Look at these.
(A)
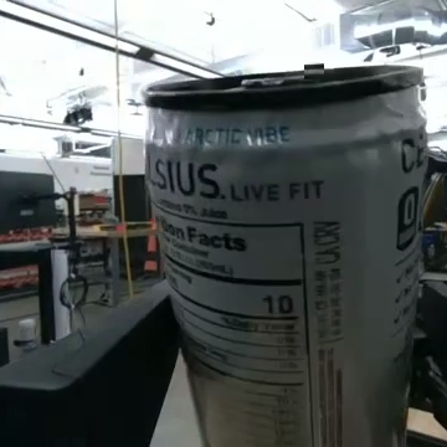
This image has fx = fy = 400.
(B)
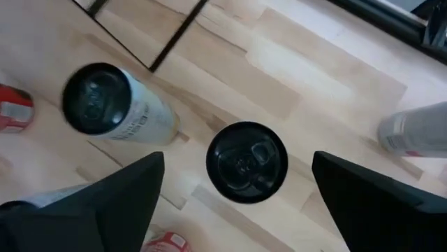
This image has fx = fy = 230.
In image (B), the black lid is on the left.
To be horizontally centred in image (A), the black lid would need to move left.
